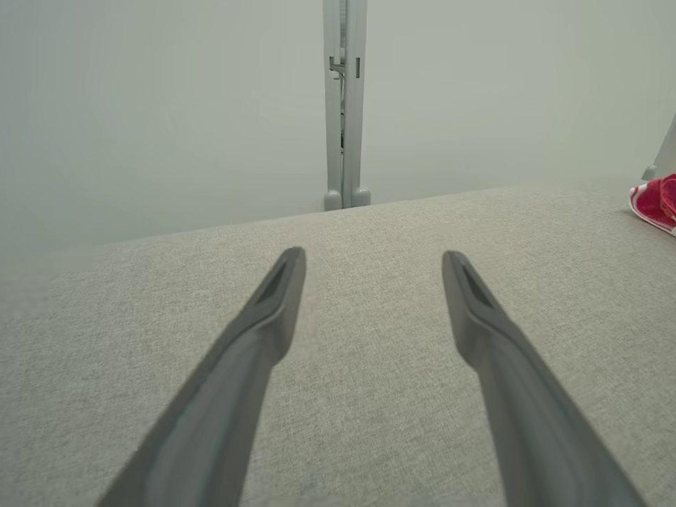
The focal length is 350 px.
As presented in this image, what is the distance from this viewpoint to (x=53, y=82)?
520 millimetres

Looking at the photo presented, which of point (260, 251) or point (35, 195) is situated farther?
point (35, 195)

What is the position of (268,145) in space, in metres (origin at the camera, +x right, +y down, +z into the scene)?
(-0.132, -0.209, 0.665)

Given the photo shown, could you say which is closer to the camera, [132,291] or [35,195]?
[132,291]

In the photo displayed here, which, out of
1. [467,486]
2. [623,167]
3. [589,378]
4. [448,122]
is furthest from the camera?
[623,167]

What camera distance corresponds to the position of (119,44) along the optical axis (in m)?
0.52

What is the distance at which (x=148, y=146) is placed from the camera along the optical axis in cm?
60.6

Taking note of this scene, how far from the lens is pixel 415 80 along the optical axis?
0.68m

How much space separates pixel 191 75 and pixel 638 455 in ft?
2.27

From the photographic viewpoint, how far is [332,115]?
672 millimetres

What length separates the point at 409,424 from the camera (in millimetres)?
175

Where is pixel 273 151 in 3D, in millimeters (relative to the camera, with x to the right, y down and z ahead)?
(-124, -200, 673)

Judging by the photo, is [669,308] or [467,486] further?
[669,308]

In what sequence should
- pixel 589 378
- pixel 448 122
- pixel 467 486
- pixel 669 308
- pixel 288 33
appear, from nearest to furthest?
pixel 467 486 → pixel 589 378 → pixel 669 308 → pixel 288 33 → pixel 448 122

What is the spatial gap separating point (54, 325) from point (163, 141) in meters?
0.46

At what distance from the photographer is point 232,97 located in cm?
60.4

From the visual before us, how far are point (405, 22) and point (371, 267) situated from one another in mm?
561

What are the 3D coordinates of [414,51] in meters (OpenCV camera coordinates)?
(0.149, -0.397, 0.646)

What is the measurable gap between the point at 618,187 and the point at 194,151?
700 mm

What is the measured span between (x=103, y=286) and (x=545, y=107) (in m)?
0.94

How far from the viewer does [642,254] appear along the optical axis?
30.3cm

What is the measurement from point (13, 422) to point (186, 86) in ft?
1.79

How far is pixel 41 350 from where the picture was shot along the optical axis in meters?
0.22
